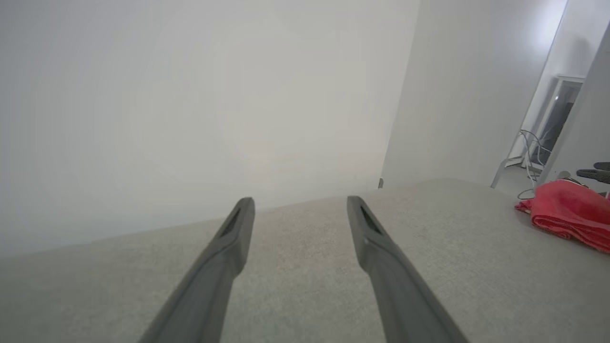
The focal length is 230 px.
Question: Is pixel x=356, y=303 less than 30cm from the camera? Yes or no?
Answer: yes

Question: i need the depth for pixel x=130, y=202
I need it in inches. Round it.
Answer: 15in

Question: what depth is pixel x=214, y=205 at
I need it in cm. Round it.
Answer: 45cm

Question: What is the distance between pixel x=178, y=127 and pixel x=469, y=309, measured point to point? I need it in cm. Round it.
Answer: 44cm

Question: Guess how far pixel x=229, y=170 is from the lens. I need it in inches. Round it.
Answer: 18in

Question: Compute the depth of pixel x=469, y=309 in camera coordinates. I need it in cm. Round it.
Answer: 20cm

